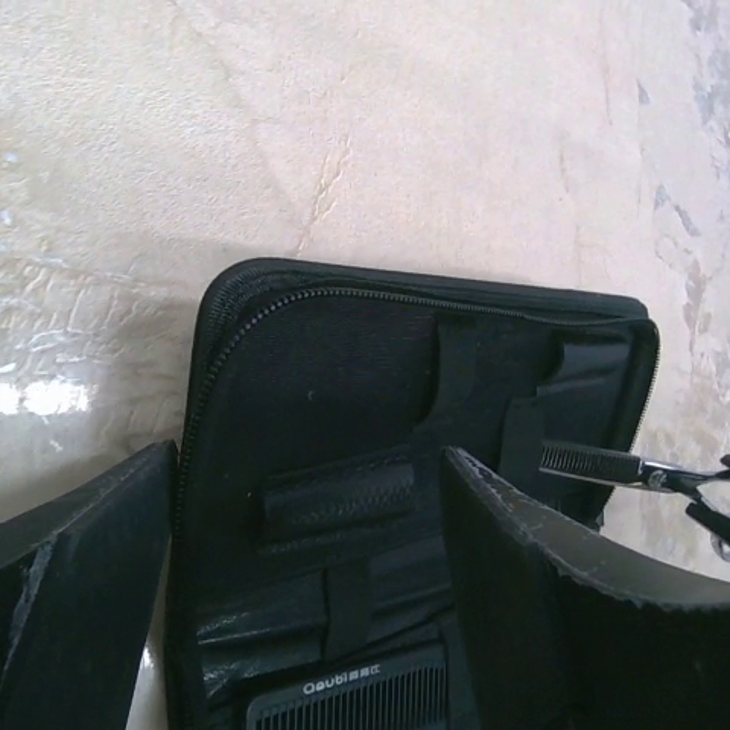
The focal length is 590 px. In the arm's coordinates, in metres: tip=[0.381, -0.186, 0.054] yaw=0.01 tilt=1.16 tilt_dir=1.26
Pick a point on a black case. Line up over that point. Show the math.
Black case: pixel (338, 376)
Where the gripper would land: (286, 468)
Error right in the image ~ 0.008 m
Error up in the image ~ 0.024 m
Image right, in the arm's axes = (cos(yaw), sin(yaw)) = (cos(0.01), sin(0.01)) = (1.000, 0.010)
Image up, in the arm's axes = (-sin(yaw), cos(yaw)) = (-0.010, 1.000)
Move = error right * image right + error up * image up = 0.008 * (1.000, 0.010) + 0.024 * (-0.010, 1.000) = (0.008, 0.024) m
Goal = tip + move = (0.381, -0.186) + (0.008, 0.024) = (0.389, -0.162) m
Length of the move = sqrt(0.008**2 + 0.024**2) = 0.025 m
Lined up before the move (within 0.02 m)? 0.025 >= 0.02, so no
